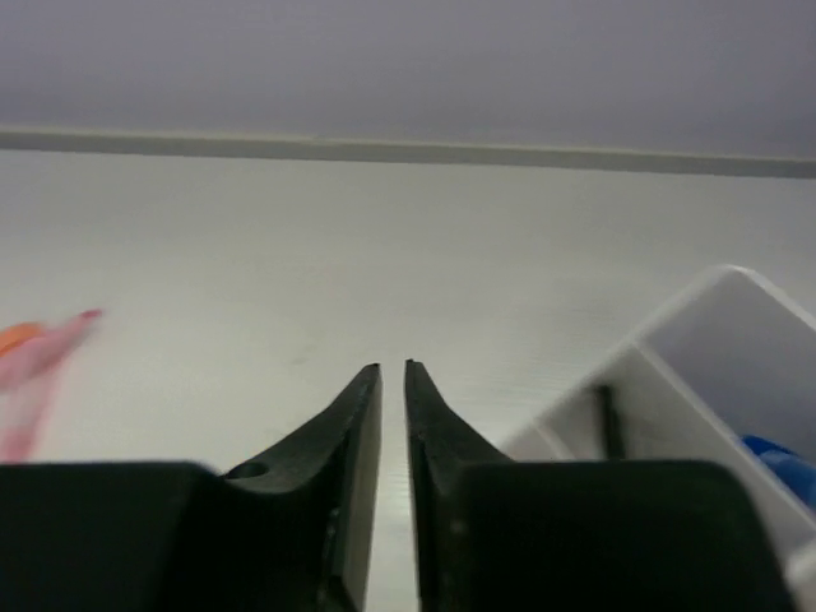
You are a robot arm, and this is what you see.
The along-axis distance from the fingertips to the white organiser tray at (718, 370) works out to 5 centimetres.
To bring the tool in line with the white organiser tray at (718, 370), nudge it right.
